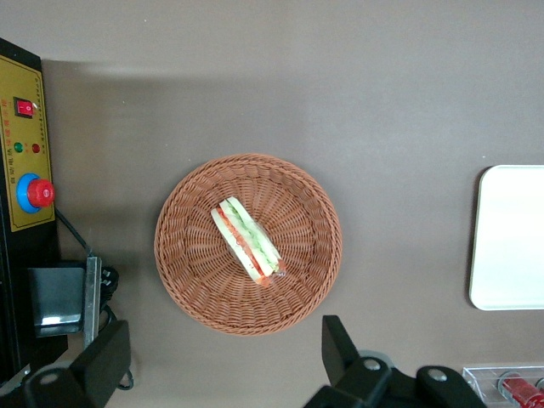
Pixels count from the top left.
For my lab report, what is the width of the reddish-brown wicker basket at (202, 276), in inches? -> Best guess: 11.5 in.
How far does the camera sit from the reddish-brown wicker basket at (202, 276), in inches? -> About 22.2 in.
